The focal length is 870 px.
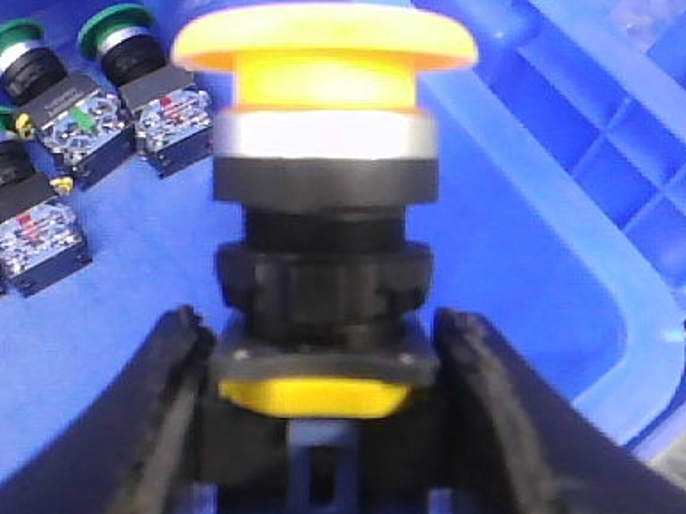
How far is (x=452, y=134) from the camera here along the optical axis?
25.8 centimetres

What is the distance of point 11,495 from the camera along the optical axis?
68 millimetres

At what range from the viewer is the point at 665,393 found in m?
0.22

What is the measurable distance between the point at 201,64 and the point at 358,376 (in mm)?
36

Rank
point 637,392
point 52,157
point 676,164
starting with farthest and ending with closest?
point 52,157
point 676,164
point 637,392

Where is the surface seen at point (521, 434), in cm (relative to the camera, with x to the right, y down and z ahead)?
(1.5, 1.5, 7.8)

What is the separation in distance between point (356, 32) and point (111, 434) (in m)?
0.04

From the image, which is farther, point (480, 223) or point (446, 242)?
point (446, 242)

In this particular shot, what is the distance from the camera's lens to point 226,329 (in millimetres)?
93

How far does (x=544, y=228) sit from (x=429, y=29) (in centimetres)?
17.0

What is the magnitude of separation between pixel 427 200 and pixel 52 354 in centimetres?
31.2

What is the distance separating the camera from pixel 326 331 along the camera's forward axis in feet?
0.28

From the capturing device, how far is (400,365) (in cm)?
8.7

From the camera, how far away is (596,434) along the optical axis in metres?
0.08

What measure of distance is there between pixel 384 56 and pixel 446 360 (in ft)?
0.11

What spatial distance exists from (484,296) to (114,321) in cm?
16.8

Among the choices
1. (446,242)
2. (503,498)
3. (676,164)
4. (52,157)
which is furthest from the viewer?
(52,157)

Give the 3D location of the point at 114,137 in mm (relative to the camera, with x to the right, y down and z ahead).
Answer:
(-101, -53, 381)

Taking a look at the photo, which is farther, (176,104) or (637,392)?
(176,104)

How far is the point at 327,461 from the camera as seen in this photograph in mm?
90

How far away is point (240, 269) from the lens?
0.09 metres

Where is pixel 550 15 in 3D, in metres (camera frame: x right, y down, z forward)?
(0.065, -0.076, 0.271)
